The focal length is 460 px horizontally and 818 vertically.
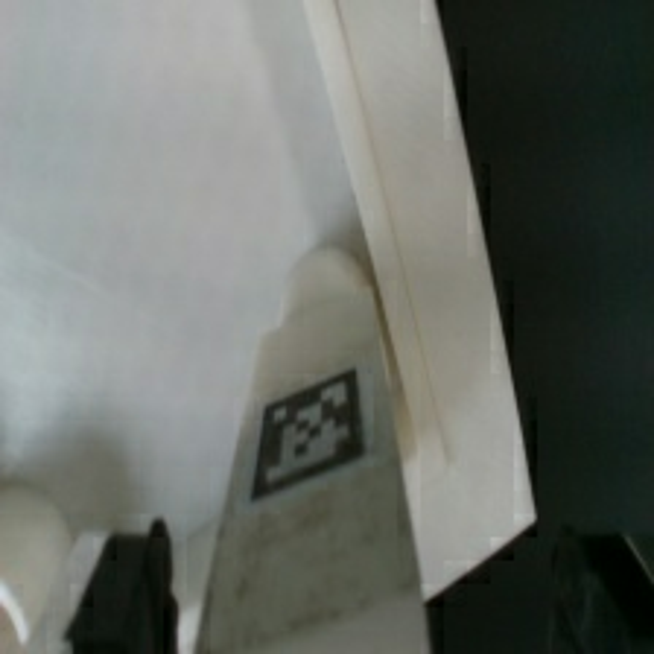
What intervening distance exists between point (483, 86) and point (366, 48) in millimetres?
46

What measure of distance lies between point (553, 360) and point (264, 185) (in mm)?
100

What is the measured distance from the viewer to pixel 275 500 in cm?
7.8

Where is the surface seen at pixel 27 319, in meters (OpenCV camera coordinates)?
(-0.095, 0.000, 0.145)

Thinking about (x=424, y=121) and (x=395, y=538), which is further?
(x=424, y=121)

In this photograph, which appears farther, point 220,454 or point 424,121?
point 220,454

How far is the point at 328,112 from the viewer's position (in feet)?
0.445

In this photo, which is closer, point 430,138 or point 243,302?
point 430,138

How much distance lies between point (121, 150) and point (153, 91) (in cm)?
1.4

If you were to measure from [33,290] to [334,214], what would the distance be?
0.094 meters

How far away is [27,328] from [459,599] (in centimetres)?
15.6

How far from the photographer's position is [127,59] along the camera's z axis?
131mm

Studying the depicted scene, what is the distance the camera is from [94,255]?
0.142 metres

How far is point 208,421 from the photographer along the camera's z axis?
0.153 m

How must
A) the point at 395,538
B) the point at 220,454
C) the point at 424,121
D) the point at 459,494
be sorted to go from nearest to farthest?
the point at 395,538
the point at 424,121
the point at 459,494
the point at 220,454

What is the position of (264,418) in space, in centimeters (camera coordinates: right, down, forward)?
(-1.4, 1.1, 9.5)

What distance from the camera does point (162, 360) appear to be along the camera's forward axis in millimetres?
149

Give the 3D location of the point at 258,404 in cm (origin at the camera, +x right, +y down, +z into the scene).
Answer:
(-1.6, 1.0, 10.0)

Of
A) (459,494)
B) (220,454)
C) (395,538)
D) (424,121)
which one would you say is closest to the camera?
(395,538)

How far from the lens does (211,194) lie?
139mm

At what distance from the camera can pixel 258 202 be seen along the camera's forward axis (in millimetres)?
140

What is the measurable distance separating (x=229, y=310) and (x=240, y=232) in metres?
0.015

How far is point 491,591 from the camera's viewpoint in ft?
0.559
